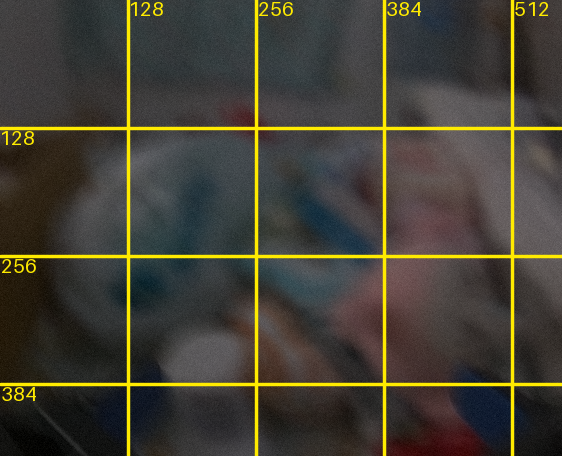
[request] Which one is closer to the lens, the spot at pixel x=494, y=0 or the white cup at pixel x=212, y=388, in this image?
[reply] white cup at pixel x=212, y=388
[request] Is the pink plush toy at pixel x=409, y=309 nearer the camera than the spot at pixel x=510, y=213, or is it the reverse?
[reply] pink plush toy at pixel x=409, y=309
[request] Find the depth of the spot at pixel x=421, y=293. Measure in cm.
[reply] 23.1
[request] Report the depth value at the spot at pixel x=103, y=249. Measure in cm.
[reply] 31.8
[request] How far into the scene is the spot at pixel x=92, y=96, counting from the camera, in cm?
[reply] 187.6
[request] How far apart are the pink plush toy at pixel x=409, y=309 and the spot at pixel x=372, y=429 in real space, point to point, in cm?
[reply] 7.9
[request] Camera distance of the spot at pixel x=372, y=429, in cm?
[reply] 24.5
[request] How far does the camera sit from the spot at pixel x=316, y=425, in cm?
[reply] 26.5
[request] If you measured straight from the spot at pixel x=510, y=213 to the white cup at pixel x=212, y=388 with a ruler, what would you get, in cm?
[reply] 30.9
